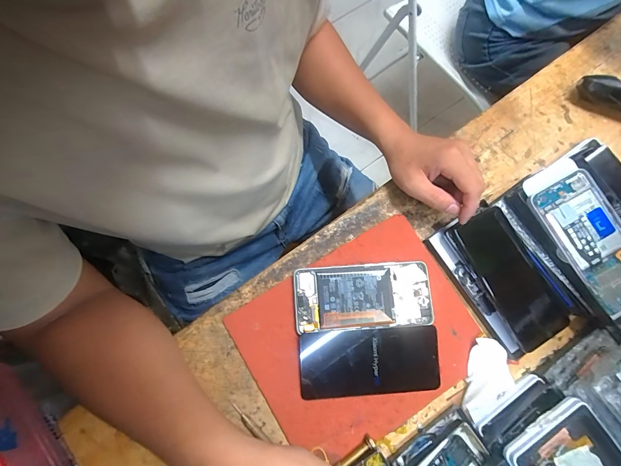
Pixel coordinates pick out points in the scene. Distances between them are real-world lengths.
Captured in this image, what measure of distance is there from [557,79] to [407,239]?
344 mm

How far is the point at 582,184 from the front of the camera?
0.358m

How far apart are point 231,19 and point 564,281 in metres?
0.451

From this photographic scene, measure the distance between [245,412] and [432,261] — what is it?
27.5 centimetres

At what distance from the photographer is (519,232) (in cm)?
38.5

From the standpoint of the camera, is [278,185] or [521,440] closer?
[521,440]

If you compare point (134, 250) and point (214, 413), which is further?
point (134, 250)

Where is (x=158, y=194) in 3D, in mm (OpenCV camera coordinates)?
(-154, -39, 311)

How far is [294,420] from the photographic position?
33.1cm

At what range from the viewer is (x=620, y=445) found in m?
0.300

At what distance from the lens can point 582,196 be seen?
35.6 centimetres

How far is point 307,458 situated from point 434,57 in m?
0.896

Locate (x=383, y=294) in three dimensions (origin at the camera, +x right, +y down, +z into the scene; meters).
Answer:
(0.085, 0.072, 0.358)

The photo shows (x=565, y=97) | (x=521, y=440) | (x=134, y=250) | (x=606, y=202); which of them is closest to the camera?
(x=521, y=440)

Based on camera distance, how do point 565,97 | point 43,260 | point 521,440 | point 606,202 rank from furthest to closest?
point 565,97 > point 606,202 > point 521,440 > point 43,260

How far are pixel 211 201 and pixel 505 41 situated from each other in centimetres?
70.2

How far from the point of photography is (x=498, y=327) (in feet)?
1.180

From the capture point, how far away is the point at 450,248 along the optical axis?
1.242 feet

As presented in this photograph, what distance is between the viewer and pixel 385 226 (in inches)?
15.21

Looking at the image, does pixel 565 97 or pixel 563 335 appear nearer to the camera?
pixel 563 335

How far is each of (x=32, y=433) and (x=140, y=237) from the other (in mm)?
239

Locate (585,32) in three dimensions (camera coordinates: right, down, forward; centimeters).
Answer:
(53.8, -39.4, 60.1)

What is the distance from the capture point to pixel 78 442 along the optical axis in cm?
30.7
